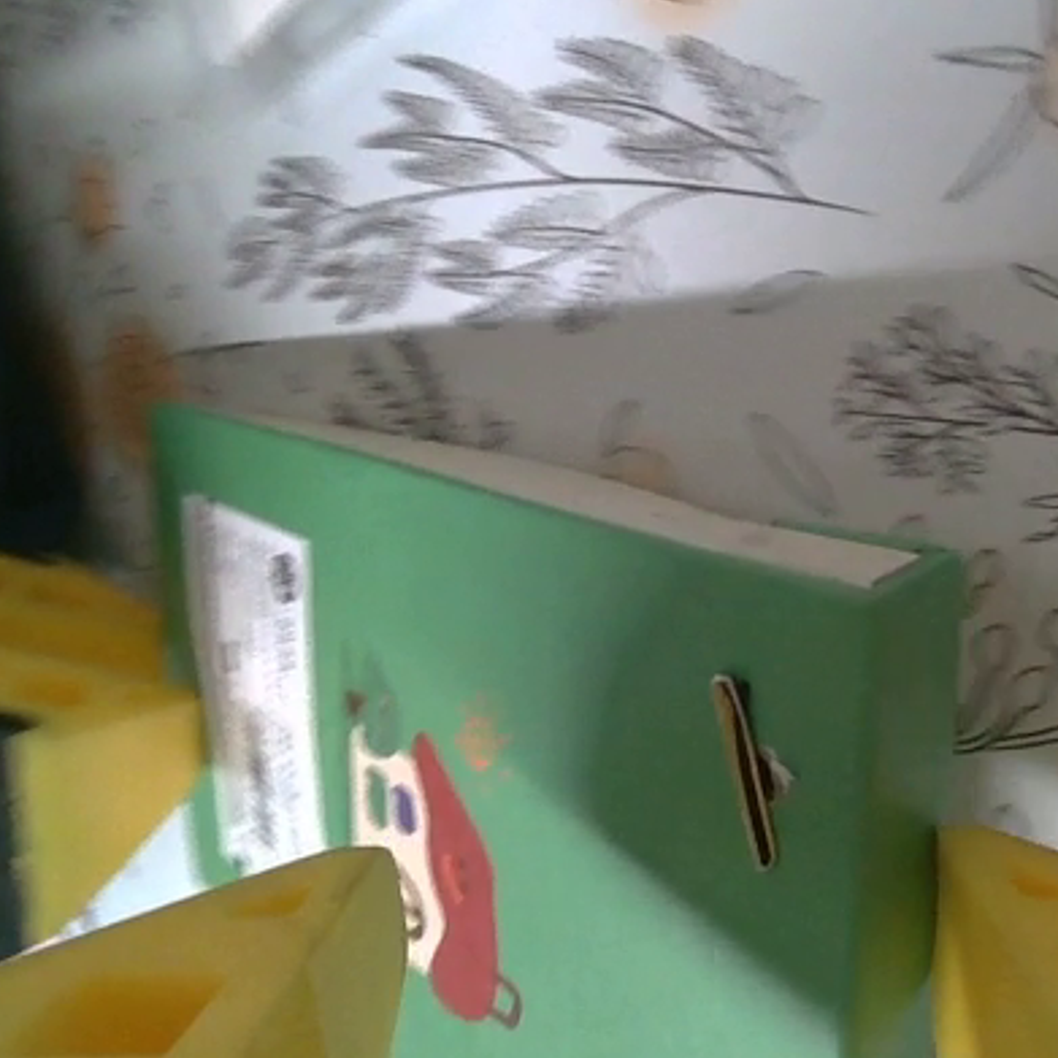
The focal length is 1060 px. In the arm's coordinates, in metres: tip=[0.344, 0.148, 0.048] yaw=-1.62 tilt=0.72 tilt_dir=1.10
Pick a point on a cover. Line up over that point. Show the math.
Cover: at (669, 991)
Going straight down, the gripper lands at: (663, 881)
Offset right in the picture ≈ 0.001 m
Offset up in the picture ≈ -0.011 m
Picture right, in the arm's axes = (cos(yaw), sin(yaw)) = (cos(-1.62), sin(-1.62)) = (-0.049, -0.999)
Picture up, in the arm's axes = (-sin(yaw), cos(yaw)) = (0.999, -0.049)
Move = offset right * picture right + offset up * picture up = 0.001 * (-0.049, -0.999) + (-0.011) * (0.999, -0.049) = (-0.011, 0.000) m
Target = tip + move = (0.344, 0.148) + (-0.011, 0.000) = (0.333, 0.148) m
Length of the move = sqrt((-0.011)^2 + 0.000^2) = 0.011 m
Lined up before moving (within 0.02 m)? 0.011 < 0.02, so yes
